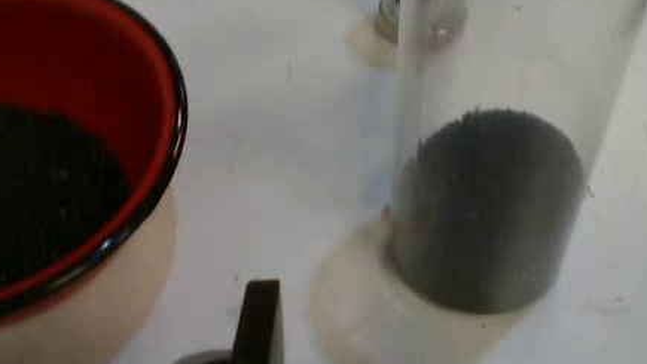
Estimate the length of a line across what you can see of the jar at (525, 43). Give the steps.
True span ≈ 6.0 cm
Edge pixels: (399, 21), (627, 61)
Span in the image = √((627 - 399)² + (61 - 21)²) = 231 px
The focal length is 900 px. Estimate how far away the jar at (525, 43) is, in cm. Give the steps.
Distance from the camera = focal length × true span / span in the image = 900 × 6.0 / 231 = 23.4 cm
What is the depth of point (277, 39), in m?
0.416
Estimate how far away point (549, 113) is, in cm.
23.7
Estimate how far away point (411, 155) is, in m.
0.273
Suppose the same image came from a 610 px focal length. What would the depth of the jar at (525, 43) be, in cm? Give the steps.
Distance from the camera = focal length × true span / span in the image = 610 × 6.0 / 231 = 15.8 cm
